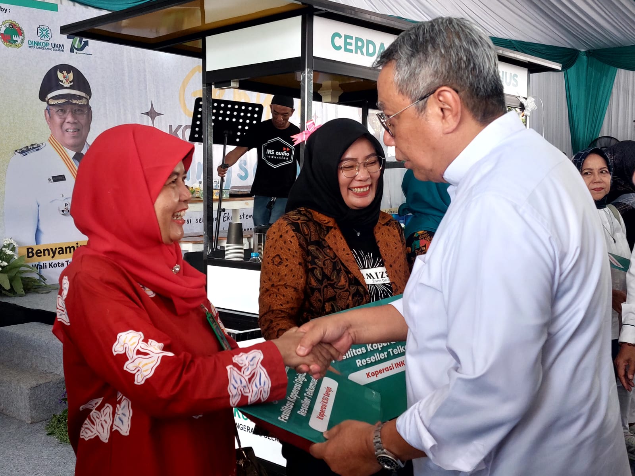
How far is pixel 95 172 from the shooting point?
5.09ft

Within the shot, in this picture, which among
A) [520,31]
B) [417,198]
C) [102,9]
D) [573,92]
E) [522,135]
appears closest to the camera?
[522,135]

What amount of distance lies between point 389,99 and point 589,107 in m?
11.7

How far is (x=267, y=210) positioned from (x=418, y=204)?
2.48m

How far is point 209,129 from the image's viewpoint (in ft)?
15.5

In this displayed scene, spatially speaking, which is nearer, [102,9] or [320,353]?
[320,353]

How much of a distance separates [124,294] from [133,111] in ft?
21.3

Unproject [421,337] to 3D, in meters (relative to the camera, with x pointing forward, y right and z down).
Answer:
(1.24, 0.22, 0.21)

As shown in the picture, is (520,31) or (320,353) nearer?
(320,353)

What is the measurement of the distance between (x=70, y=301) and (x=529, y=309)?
3.55 feet

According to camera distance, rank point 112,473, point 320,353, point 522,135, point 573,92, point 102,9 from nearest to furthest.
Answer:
1. point 522,135
2. point 112,473
3. point 320,353
4. point 102,9
5. point 573,92

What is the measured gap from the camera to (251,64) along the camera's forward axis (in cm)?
423

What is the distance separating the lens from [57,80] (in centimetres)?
664

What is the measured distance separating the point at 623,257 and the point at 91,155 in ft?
9.53

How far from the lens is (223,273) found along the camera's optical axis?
14.6 ft

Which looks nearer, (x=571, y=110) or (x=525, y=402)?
(x=525, y=402)

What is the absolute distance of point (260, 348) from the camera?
1560 millimetres

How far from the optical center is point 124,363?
1.37m

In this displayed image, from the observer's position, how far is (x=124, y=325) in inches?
54.9

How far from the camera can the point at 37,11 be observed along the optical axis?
252 inches

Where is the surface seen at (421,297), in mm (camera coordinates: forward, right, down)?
(1214, 218, 125)

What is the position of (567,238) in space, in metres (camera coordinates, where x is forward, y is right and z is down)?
(1.07, 0.46, 0.00)

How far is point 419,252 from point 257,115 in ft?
8.36
